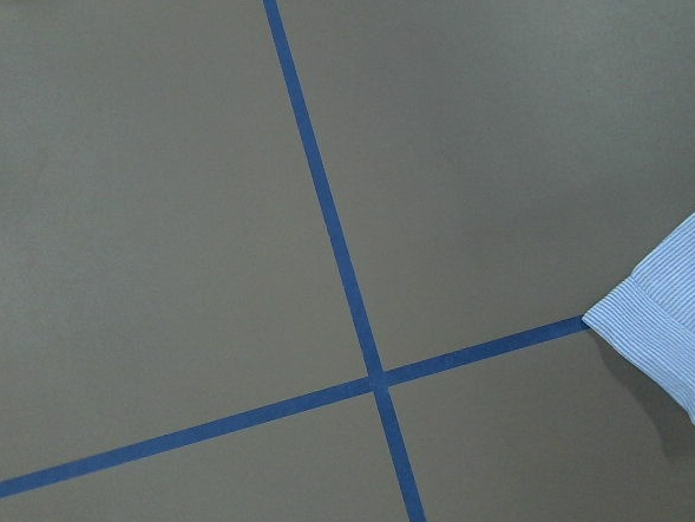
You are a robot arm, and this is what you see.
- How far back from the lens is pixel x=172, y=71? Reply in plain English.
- Along the camera's viewing axis, pixel x=172, y=71 is 42.1 cm out.
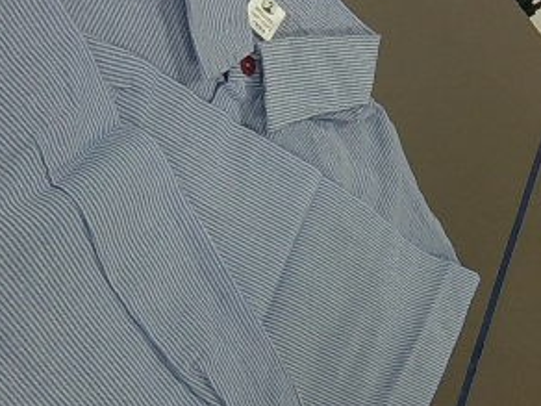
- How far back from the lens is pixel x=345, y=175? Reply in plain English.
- Along the camera's viewing axis, pixel x=345, y=175 is 56.5 cm out.
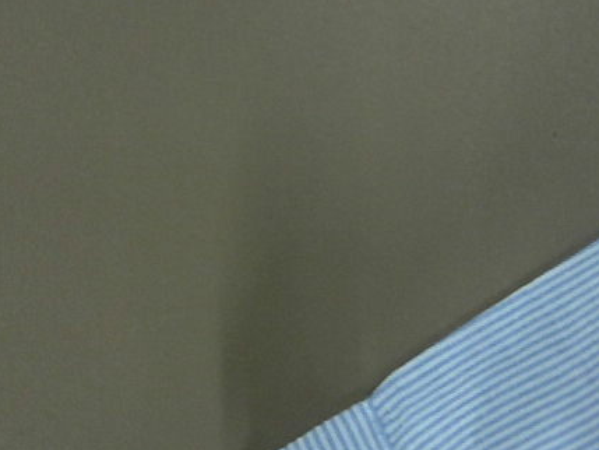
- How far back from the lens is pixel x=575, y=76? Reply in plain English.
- Along the camera's viewing axis, pixel x=575, y=76 is 17.4 cm out.
